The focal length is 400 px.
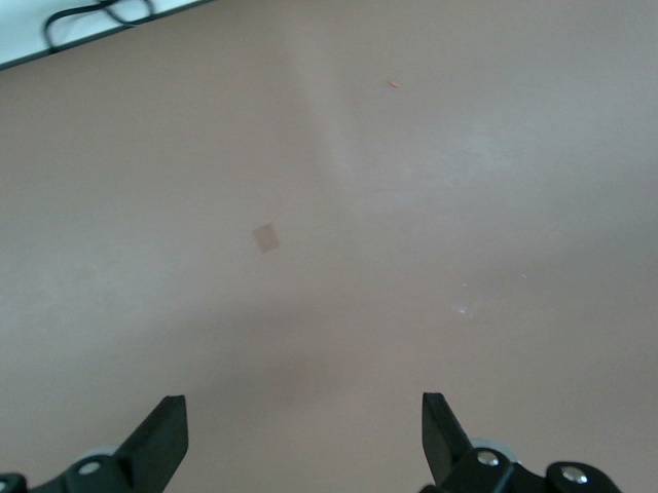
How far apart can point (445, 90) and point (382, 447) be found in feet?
1.40

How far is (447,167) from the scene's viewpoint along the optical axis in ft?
1.51

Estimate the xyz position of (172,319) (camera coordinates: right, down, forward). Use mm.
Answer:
(-191, 82, 474)

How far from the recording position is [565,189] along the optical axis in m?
0.46

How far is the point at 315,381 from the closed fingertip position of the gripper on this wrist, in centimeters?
32.5

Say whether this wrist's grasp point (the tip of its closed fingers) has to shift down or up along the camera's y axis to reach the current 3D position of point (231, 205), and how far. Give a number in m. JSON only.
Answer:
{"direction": "up", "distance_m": 0.115}

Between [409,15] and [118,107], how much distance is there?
0.35 metres

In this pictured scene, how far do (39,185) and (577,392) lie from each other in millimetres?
686

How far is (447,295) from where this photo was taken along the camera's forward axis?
46.8 centimetres

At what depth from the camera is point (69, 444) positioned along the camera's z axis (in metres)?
0.48

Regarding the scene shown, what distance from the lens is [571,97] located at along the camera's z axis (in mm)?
455

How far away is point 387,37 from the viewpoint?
1.491 ft

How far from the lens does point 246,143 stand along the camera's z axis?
462 millimetres

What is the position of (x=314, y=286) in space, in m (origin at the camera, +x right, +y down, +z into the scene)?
(-0.021, 0.041, 0.469)

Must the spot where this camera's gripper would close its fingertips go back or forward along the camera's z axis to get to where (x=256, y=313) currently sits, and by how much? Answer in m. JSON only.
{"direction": "forward", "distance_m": 0.308}

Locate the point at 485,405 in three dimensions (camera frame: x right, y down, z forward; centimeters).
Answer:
(18.4, 18.5, 47.4)

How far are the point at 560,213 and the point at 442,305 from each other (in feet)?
0.57

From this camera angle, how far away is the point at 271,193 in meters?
0.47

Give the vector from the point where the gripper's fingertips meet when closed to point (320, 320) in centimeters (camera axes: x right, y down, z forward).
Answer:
(-0.4, 2.1, 30.7)

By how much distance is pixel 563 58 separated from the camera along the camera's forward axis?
1.486ft

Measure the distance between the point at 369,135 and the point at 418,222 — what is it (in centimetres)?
11.6

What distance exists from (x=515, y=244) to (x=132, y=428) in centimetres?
51.0
